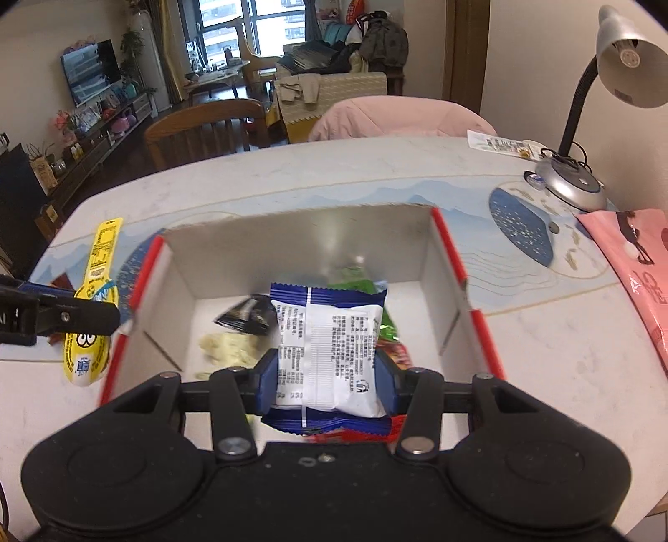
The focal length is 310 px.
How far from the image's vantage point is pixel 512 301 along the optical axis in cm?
32.5

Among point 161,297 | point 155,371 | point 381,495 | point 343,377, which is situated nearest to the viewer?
point 381,495

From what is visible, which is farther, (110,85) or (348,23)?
(110,85)

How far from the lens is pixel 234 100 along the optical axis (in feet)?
2.820

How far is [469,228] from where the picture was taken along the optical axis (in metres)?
0.410

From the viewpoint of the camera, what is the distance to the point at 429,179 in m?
0.496

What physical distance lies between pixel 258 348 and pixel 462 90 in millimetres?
2321

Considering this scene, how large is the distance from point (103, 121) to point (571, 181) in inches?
157.33

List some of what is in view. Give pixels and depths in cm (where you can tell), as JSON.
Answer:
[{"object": "pink cushion", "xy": [393, 119], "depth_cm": 70.6}, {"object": "black packet", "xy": [246, 317], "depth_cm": 28.2}, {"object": "desk lamp", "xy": [572, 184], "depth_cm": 44.0}, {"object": "pink bag", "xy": [639, 275]}, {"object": "pale snack", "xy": [230, 346], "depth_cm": 26.2}, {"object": "wooden chair", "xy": [205, 129], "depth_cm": 95.1}]

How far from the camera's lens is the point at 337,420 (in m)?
0.131

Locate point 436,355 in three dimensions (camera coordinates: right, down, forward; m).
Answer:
(0.107, 0.071, 0.291)

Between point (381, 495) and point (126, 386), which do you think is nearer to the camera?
point (381, 495)

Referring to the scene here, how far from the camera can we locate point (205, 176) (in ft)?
1.856

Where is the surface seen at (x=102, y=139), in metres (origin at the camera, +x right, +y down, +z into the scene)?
(-2.392, -1.538, 2.384)

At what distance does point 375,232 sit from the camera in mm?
301

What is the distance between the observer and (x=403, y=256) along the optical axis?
1.061ft

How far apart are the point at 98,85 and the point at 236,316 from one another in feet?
13.830

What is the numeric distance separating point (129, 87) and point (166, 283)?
4.481 m
